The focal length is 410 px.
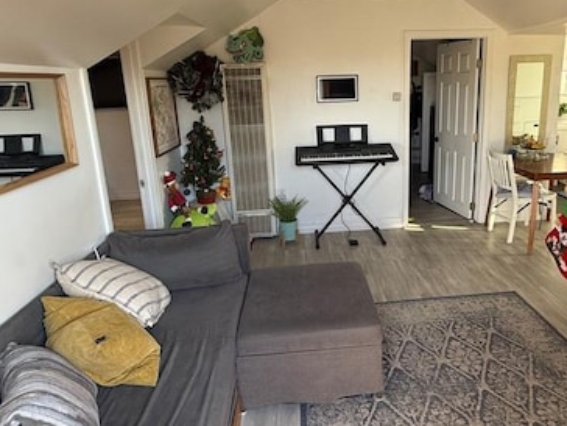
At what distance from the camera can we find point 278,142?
4135 mm

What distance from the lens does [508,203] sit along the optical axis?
3948 millimetres

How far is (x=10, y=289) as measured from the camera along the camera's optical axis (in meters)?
1.86

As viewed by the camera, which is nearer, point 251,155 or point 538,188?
point 538,188

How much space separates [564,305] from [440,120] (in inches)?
105

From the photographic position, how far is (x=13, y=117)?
2.02 metres

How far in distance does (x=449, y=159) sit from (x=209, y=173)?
9.05ft

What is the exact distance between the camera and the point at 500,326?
2533 millimetres

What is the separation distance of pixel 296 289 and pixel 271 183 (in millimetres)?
2026

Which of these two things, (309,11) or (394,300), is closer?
(394,300)

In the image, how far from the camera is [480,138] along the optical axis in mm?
3932

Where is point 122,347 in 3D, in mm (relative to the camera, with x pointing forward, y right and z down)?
(1799, -623, 519)

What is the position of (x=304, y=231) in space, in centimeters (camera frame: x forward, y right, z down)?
(442, 26, 18)

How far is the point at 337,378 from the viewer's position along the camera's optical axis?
203 centimetres

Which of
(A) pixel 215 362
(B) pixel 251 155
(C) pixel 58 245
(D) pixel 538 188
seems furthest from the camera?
(B) pixel 251 155

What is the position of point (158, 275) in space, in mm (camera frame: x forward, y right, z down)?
(2449, -677, 329)

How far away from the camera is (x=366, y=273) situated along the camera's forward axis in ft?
11.2

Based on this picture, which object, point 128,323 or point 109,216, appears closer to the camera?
point 128,323

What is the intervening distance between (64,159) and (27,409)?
1.42m

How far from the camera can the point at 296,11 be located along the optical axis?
3716 millimetres

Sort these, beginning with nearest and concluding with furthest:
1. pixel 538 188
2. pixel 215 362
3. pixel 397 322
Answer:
1. pixel 215 362
2. pixel 397 322
3. pixel 538 188

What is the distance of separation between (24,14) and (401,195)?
11.6ft

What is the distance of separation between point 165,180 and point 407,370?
7.84 ft
